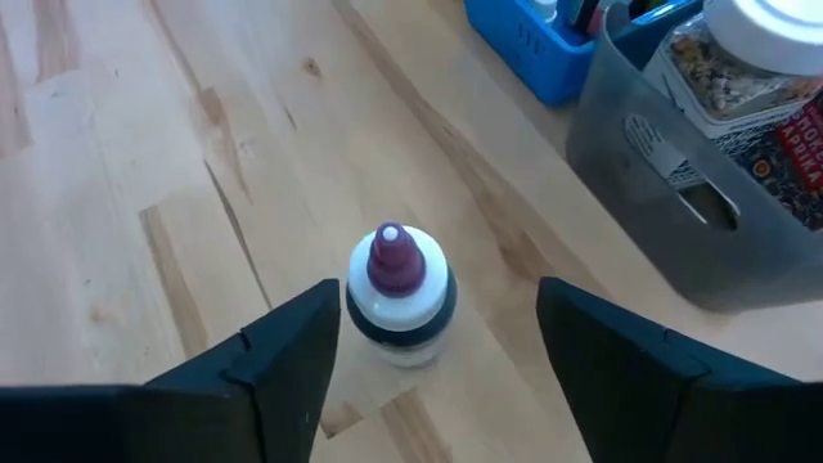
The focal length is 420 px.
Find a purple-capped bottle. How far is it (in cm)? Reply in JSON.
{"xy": [401, 288], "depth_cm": 10.6}
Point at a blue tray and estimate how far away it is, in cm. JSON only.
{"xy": [544, 50], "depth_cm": 21.0}
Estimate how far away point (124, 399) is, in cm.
3.6
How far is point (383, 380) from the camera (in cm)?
19.1
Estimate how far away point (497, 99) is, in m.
0.252
